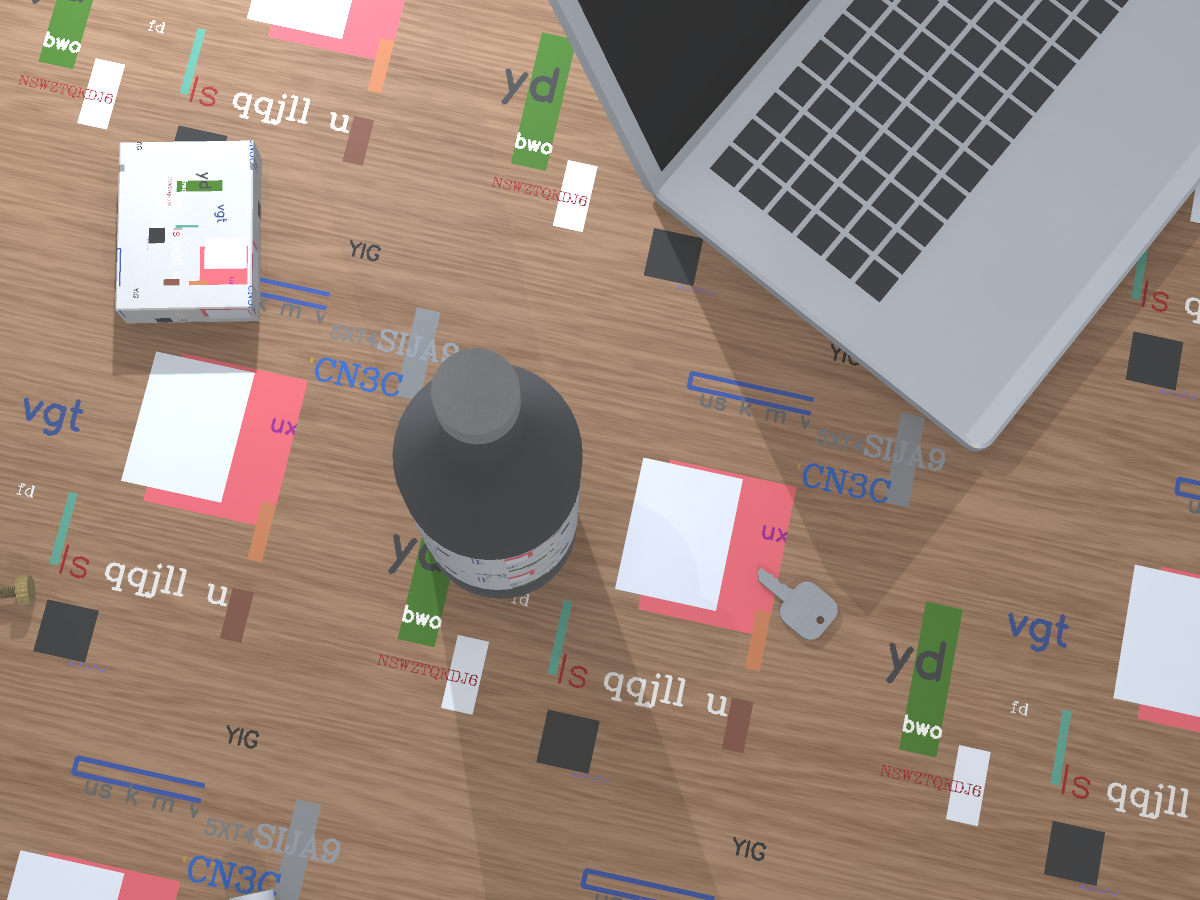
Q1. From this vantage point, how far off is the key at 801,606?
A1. Roughly 899mm from the viewpoint.

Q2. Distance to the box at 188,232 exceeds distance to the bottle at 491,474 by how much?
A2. Looks like 230mm.

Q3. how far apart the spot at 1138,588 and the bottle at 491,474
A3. 394mm or so.

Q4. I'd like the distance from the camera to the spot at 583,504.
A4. It's 909mm away.

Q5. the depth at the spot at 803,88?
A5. Close to 940mm.

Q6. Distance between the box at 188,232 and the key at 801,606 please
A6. Roughly 358mm in a straight line.

